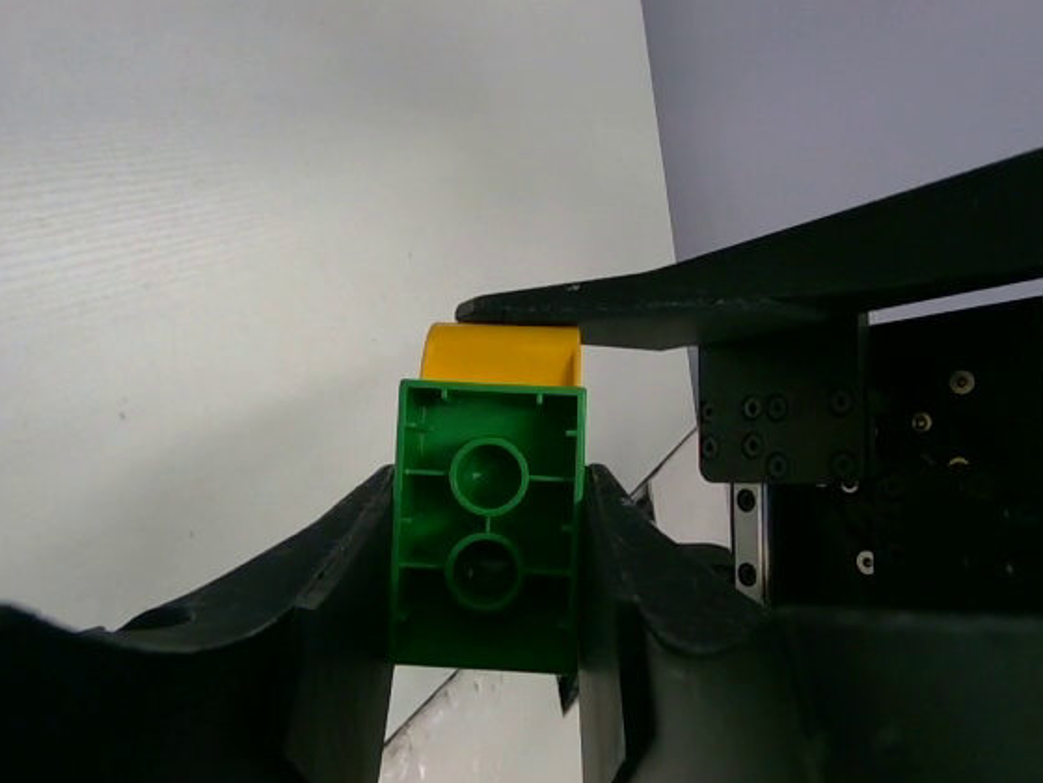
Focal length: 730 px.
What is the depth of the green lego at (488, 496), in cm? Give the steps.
Real size ≈ 4.9 cm
Opposite edges: (481, 667), (493, 384)
Apparent size = sqrt((493 - 481)^2 + (667 - 384)^2) = 283 px
Distance from the camera = focal length * real size / apparent size = 730 * 4.9 / 283 = 12.6 cm
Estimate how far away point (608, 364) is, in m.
0.67
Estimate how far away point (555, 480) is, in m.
0.13
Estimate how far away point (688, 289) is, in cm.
14.8
